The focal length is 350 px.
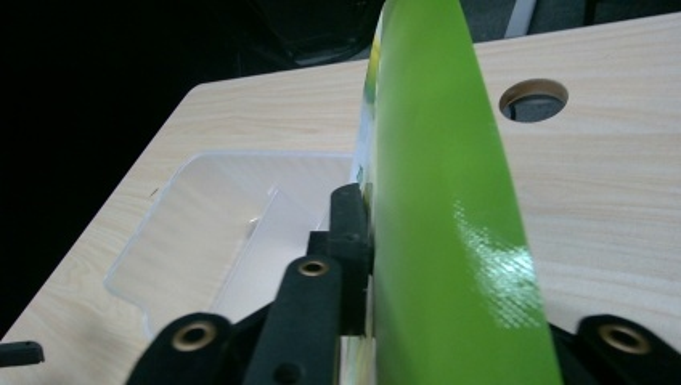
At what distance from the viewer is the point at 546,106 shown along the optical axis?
0.28 metres

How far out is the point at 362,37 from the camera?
159.0 centimetres

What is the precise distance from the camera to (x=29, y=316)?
0.44m

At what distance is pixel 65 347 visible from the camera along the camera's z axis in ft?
1.24

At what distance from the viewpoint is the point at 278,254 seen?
277 mm

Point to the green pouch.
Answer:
(442,225)

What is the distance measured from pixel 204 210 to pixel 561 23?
1.28 metres

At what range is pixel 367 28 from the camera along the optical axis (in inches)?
60.98

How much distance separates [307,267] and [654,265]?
0.692ft

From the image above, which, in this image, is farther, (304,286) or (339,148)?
(339,148)

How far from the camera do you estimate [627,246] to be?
0.20 meters

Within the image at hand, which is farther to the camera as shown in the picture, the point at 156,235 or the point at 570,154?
the point at 156,235

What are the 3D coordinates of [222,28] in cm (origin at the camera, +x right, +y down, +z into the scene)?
(-45.9, -64.2, 135.7)

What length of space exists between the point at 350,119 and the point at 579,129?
0.670ft

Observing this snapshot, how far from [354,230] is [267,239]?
18.7 centimetres

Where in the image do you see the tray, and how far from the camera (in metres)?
(185, 241), 0.298 metres

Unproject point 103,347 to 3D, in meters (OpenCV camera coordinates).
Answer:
(-0.238, 0.157, 0.349)

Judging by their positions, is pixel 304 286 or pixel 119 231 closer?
pixel 304 286

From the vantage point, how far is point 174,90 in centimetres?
123.1
